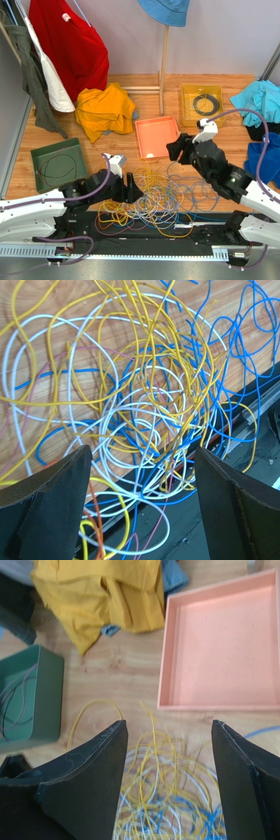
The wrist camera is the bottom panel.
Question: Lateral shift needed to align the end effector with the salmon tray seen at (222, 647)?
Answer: 0.08 m to the right

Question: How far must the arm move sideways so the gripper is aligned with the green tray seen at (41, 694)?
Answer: 0.23 m to the left

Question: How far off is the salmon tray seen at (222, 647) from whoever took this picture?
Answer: 0.36 m

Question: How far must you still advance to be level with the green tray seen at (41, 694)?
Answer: 0.20 m

